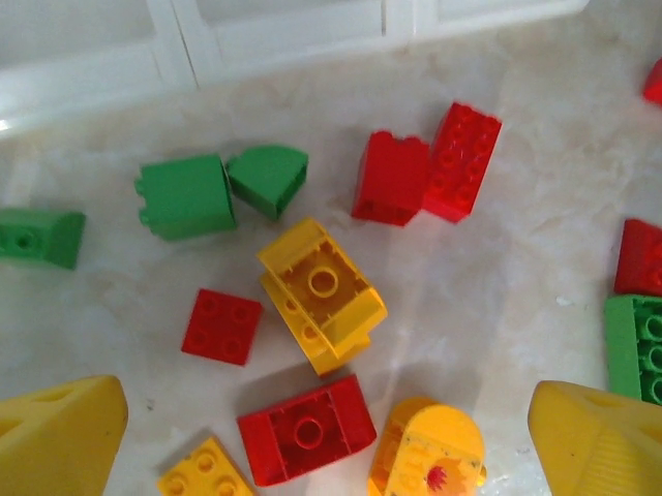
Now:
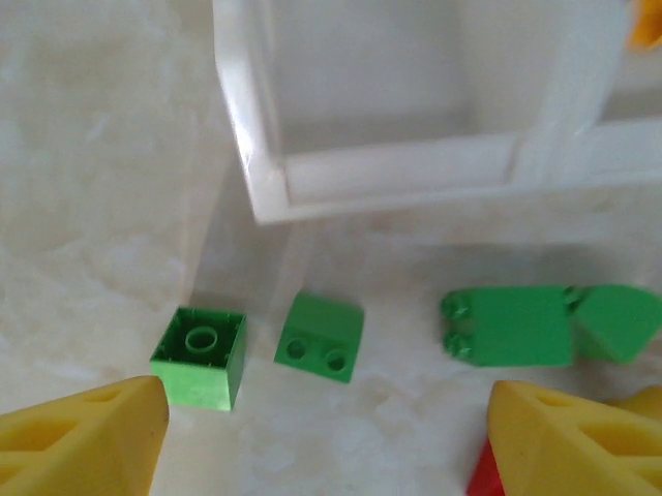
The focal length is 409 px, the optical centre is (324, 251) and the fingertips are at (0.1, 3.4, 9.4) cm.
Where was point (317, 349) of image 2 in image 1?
[12, 236]
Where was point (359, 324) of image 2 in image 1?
[69, 220]
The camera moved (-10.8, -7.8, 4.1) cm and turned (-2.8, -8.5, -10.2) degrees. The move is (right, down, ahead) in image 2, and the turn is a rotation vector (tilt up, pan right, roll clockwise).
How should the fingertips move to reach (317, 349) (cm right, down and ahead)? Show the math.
Match in image 1: (12, 236)
Lens distortion: small
Without the rotation = (12, 236) rotated by (2.8, 8.5, 10.2) degrees = (105, 173)
Disparity in x = 105 - 317 = -212 px
Pixels from centre = 105 - 324 = -219 px
Depth = (focal length * move right - pixels from centre * move ahead) / disparity = (409 * (-10.8) - (-219) * 4.1) / (-212) = (-4417.2 - (-897.9)) / (-212) = -3519.3 / (-212) = 16.6 cm
Right of the camera = (x - centre x) * depth / focal length = (317 - 324) * 16.6 / 409 = -0.3 cm
Down from the camera = (y - centre y) * depth / focal length = (349 - 251) * 16.6 / 409 = 4.0 cm
From the fingertips = (right, down, depth) - fingertips = (-0.3, 4.0, 16.6) - (0.1, 3.4, 9.4) = (-0.4, 0.6, 7.2) cm
Between the fingers? no
